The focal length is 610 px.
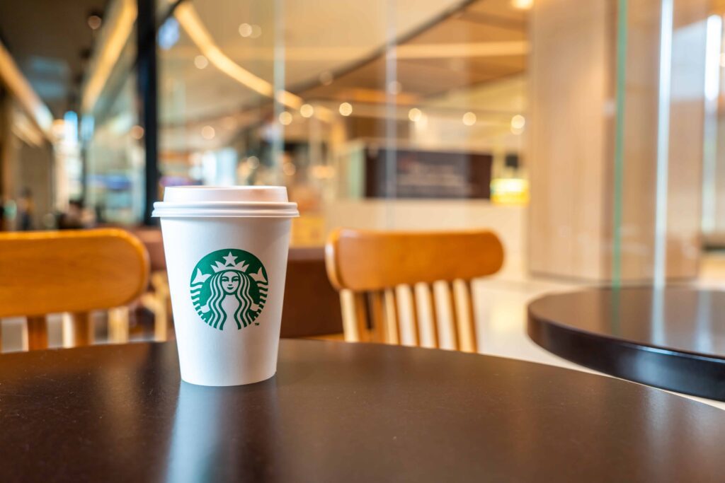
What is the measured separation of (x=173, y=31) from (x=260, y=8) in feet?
3.12

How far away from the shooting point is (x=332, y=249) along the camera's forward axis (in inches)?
40.1

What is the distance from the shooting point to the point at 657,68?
11.8 ft

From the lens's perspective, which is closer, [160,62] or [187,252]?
[187,252]

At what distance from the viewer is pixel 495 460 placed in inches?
14.3

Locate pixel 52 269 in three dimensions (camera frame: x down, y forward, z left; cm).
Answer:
(4, 89, 45)

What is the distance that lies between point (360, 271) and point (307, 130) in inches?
250

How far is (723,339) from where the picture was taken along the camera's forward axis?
0.71 m

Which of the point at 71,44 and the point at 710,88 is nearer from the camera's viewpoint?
the point at 710,88

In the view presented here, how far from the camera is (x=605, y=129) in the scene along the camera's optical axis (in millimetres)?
4738

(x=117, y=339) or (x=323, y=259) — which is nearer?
(x=323, y=259)

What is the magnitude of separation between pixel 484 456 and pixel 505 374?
0.21 metres

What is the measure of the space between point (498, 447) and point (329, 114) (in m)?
7.69

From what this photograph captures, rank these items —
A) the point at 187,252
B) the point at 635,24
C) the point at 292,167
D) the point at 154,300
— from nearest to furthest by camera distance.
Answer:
the point at 187,252 → the point at 635,24 → the point at 154,300 → the point at 292,167

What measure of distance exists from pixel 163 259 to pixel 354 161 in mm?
4795

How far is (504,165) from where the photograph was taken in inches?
327

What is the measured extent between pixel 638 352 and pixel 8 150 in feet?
20.5

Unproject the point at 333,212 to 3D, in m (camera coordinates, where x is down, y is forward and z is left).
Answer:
(-0.32, 6.62, 0.32)

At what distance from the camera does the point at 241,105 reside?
5.95m

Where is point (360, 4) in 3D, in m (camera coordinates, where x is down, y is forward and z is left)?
(-2.35, 6.00, 0.02)

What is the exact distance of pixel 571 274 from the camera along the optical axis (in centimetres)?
489

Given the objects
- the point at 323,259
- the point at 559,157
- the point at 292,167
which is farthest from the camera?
the point at 292,167

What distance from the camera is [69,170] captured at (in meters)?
6.39
